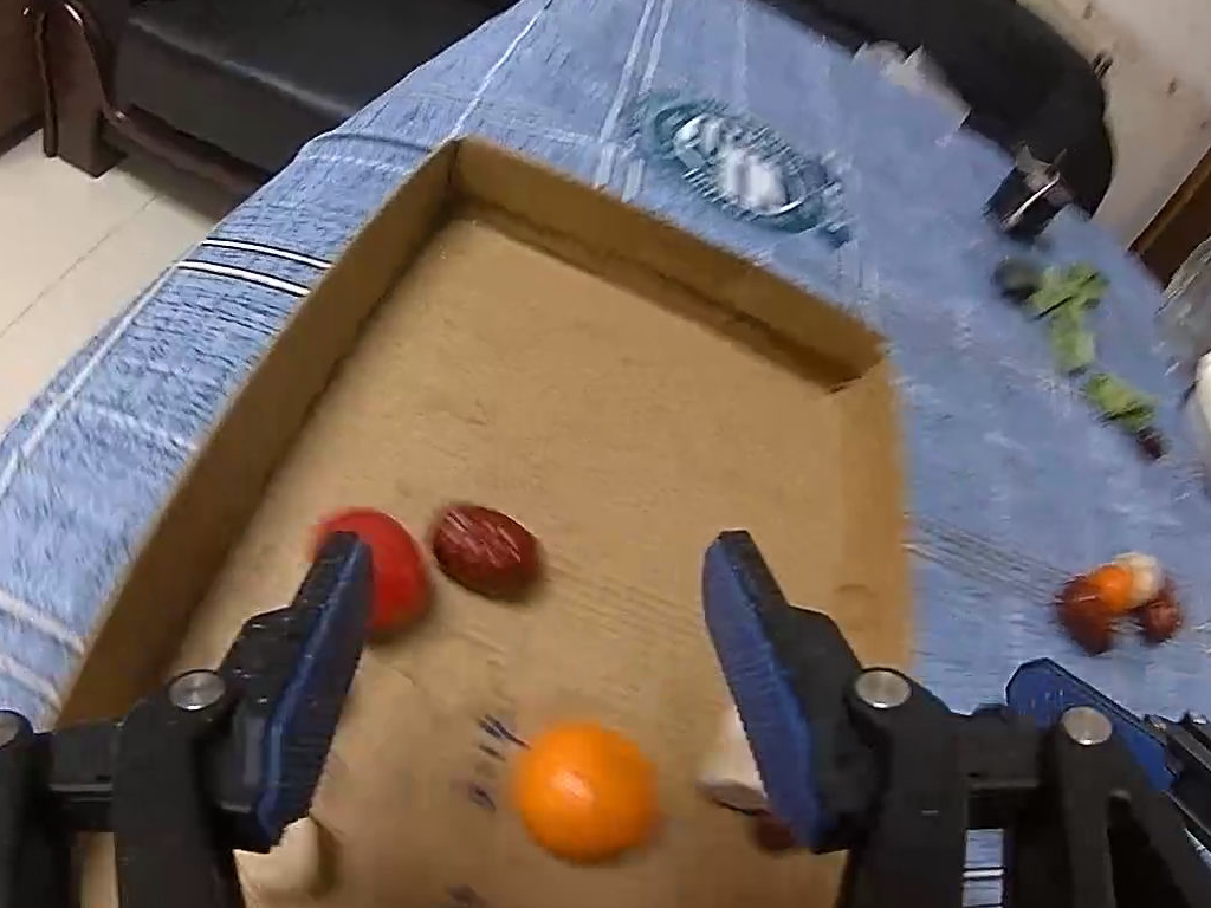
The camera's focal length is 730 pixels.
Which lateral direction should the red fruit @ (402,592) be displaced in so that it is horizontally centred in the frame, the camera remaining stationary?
right
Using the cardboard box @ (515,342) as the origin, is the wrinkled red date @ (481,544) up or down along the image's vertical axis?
down
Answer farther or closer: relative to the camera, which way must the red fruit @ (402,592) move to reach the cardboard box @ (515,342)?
farther
